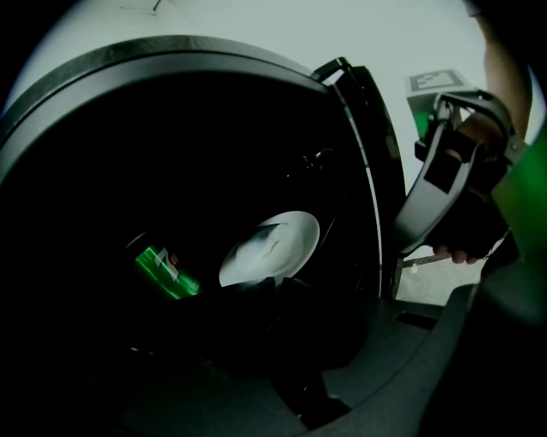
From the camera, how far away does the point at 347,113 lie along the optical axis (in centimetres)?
15.4

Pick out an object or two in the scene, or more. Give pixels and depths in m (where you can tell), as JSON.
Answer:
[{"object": "white plate", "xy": [279, 243]}, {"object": "green can", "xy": [161, 272], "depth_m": 0.106}]

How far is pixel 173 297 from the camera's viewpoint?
0.357 ft

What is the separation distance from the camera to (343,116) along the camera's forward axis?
0.143 m
